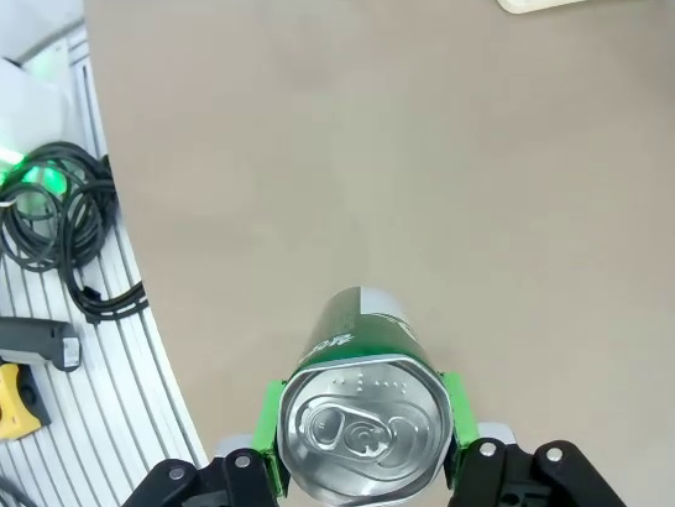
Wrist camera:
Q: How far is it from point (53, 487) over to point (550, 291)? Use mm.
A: roughly 538 millimetres
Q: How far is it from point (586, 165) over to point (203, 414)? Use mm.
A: roughly 316 millimetres
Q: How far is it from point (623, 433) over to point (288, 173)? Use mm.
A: roughly 297 millimetres
